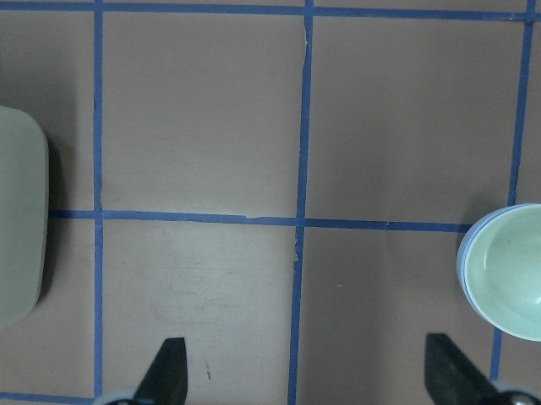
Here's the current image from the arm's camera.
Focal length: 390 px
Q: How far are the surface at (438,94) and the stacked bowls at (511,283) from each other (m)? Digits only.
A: 0.231
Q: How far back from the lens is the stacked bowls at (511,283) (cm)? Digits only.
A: 44.7
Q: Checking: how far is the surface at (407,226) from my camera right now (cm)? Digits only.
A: 45.8
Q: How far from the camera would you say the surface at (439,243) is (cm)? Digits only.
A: 46.0
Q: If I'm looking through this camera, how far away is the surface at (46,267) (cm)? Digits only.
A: 47.8
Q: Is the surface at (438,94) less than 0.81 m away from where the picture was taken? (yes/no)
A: yes
